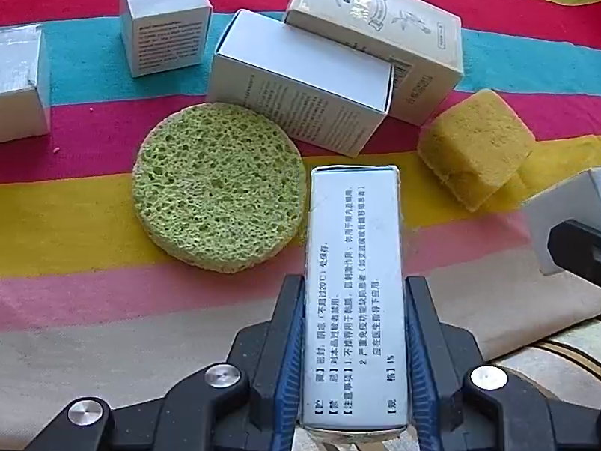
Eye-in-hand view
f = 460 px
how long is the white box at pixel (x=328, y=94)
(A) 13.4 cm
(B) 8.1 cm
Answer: (B) 8.1 cm
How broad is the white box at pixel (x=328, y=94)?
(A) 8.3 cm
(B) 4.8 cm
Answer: (B) 4.8 cm
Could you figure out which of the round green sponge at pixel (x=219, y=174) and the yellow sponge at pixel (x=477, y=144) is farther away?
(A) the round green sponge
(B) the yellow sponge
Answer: (B) the yellow sponge
